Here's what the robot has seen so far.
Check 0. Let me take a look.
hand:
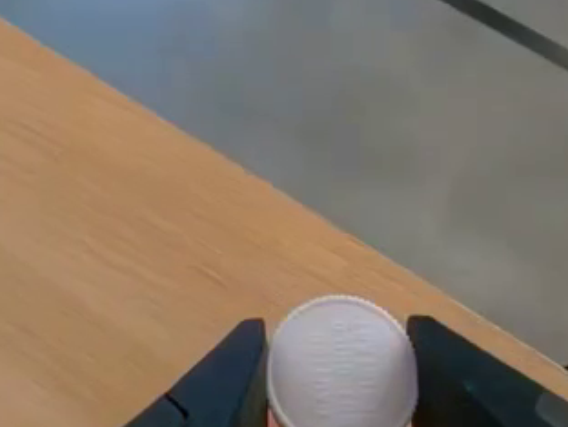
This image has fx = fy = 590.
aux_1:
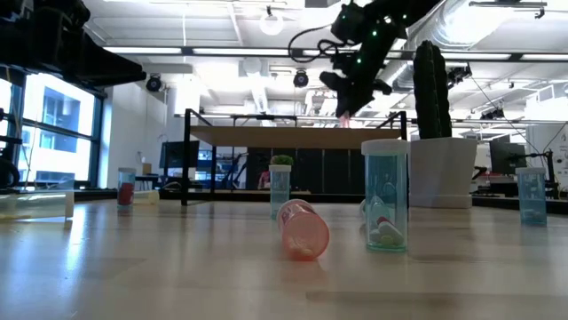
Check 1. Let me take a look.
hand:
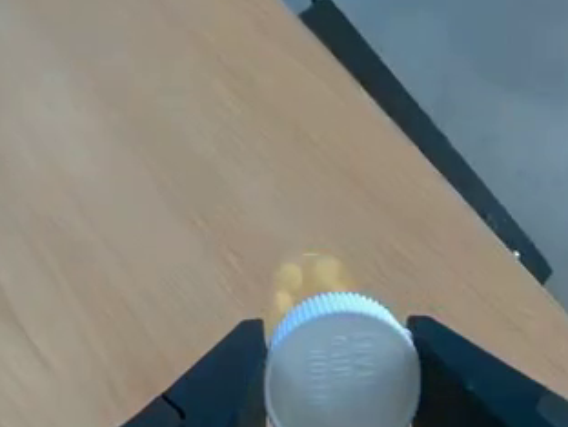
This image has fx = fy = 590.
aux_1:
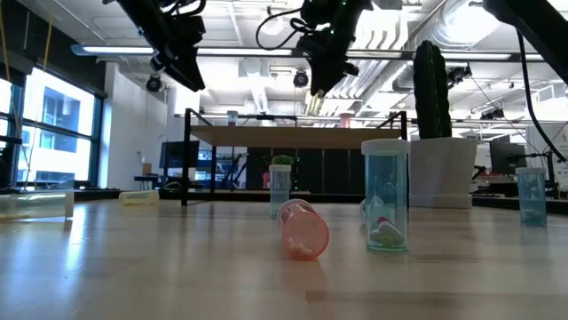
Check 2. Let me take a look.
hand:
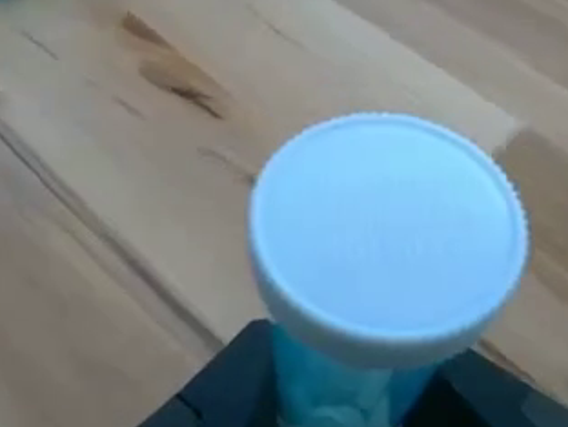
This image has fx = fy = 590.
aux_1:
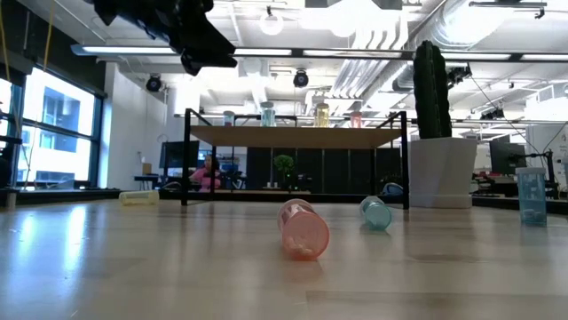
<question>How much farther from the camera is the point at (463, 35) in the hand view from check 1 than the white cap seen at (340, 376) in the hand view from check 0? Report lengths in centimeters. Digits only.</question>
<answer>120</answer>
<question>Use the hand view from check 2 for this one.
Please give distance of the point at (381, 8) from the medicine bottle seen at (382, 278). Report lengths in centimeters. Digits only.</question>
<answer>14</answer>
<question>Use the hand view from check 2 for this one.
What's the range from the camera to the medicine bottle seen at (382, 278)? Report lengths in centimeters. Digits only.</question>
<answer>5</answer>
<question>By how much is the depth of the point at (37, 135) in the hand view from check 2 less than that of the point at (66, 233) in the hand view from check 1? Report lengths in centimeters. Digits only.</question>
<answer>5</answer>
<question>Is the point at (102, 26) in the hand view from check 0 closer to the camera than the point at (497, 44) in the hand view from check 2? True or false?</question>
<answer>False.</answer>
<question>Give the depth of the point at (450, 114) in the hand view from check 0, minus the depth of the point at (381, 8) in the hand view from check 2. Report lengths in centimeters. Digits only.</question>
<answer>129</answer>
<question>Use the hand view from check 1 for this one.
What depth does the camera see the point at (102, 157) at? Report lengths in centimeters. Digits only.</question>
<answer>21</answer>
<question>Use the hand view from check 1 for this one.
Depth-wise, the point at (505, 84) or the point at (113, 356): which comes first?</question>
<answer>point at (113, 356)</answer>
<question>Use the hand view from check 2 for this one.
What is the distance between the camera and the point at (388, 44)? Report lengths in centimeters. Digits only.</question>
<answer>16</answer>
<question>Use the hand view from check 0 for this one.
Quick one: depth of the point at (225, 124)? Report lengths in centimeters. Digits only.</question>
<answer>136</answer>
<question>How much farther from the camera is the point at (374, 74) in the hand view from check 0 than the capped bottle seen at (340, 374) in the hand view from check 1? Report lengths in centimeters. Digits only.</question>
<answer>140</answer>
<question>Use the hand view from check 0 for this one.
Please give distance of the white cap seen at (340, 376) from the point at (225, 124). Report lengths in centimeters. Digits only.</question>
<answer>129</answer>
